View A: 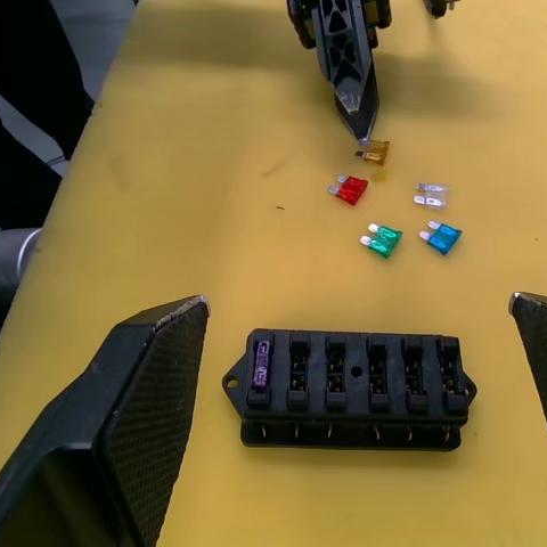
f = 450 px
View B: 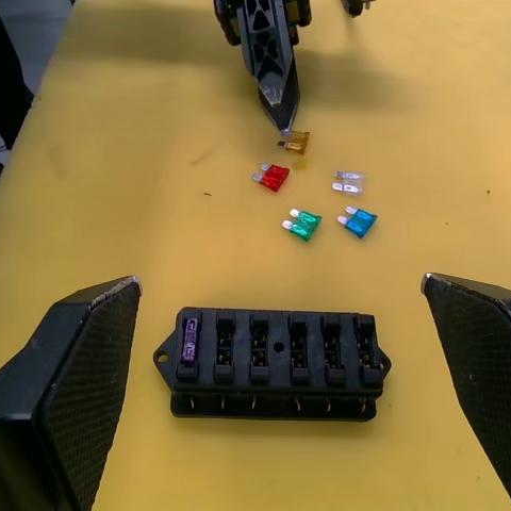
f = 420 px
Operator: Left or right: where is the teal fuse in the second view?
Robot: right
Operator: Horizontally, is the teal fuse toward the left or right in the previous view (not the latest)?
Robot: right
